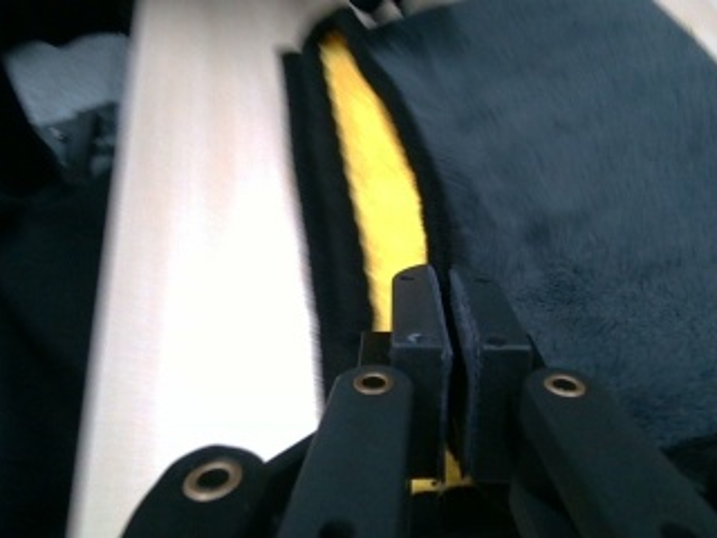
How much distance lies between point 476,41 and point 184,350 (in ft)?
0.522

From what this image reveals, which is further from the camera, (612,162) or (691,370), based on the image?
(612,162)

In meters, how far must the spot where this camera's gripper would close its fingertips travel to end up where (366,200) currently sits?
0.059

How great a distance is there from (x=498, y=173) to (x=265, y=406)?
102 mm

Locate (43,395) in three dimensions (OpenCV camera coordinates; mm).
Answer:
(-156, 63, 252)

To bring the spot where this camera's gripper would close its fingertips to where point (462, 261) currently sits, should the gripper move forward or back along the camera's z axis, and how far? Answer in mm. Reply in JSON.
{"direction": "forward", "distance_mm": 21}

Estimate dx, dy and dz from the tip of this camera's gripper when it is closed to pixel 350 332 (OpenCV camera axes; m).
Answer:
(-0.018, 0.010, 0.015)

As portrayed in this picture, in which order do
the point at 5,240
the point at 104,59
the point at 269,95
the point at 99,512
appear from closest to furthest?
the point at 99,512
the point at 269,95
the point at 5,240
the point at 104,59

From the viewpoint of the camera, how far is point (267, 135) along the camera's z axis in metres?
0.200

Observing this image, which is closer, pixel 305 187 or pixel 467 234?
pixel 467 234

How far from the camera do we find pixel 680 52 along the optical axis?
16.7 centimetres

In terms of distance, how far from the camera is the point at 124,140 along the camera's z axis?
21.2 cm

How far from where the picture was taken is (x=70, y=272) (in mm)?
290

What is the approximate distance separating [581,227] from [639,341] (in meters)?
0.041

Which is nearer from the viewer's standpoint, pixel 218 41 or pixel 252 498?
pixel 252 498

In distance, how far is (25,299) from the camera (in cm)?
28.4

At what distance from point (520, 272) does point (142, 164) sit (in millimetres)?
157

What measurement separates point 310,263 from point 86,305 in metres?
0.179

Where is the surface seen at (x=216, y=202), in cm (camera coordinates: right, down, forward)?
(-5.2, -2.4, 18.4)

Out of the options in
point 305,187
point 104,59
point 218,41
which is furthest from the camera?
point 104,59

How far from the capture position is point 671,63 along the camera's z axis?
165mm

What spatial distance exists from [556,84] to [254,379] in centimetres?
14.6

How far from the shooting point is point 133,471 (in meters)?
0.135

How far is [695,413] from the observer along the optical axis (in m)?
0.090

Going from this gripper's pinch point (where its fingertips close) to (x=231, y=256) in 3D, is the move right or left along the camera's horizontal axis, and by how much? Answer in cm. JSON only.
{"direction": "left", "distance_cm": 5.9}

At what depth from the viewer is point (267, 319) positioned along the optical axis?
0.154m

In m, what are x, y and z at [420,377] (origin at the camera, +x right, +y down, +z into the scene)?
(0.009, 0.016, 0.071)
